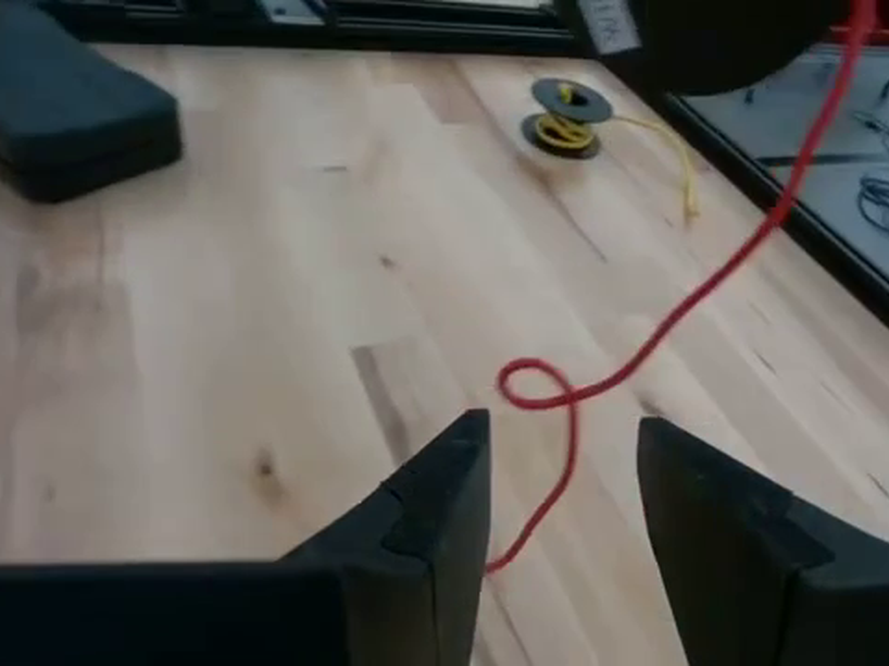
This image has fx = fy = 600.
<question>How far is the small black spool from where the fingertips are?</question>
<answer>The small black spool sits 41.5 cm from the gripper's fingertips.</answer>
